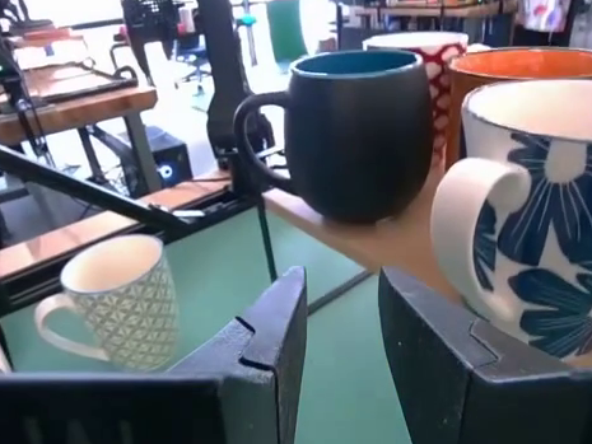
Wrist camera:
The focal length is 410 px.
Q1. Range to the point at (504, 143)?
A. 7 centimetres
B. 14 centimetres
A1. B

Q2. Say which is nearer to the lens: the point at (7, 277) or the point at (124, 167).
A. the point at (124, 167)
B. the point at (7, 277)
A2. B

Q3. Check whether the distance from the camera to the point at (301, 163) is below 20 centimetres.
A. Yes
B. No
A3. B

